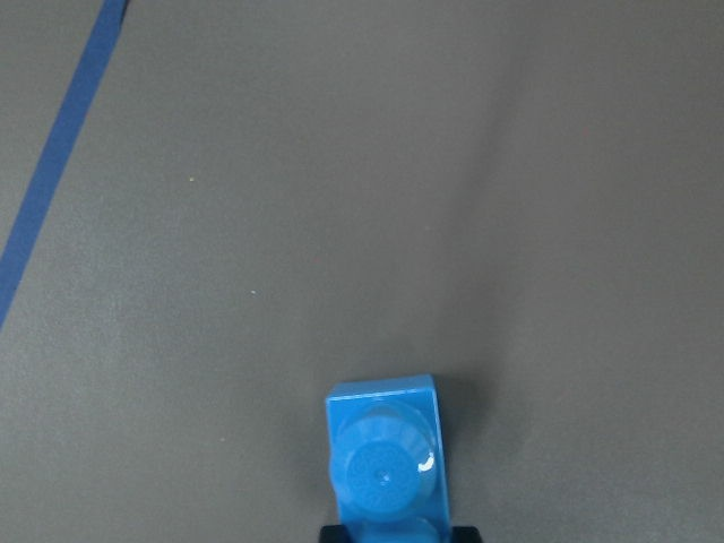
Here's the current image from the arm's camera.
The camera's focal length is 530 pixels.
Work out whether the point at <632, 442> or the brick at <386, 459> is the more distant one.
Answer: the point at <632, 442>
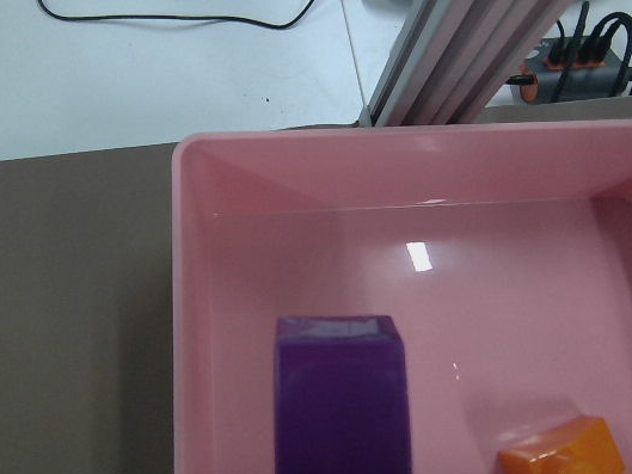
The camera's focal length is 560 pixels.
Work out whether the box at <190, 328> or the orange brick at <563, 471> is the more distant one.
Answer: the orange brick
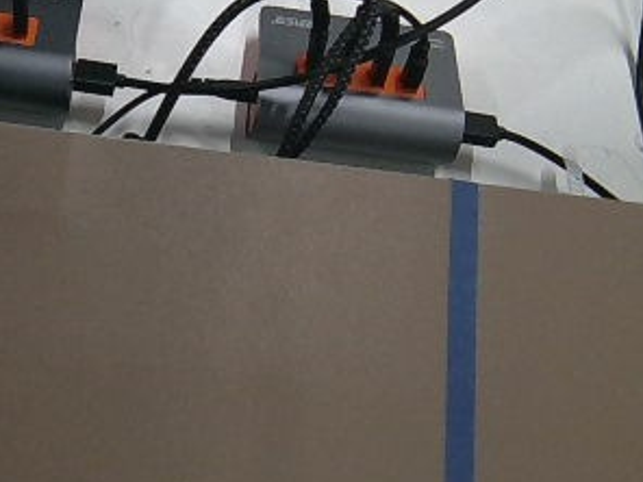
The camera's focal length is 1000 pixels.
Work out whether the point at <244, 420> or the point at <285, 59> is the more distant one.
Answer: the point at <285, 59>
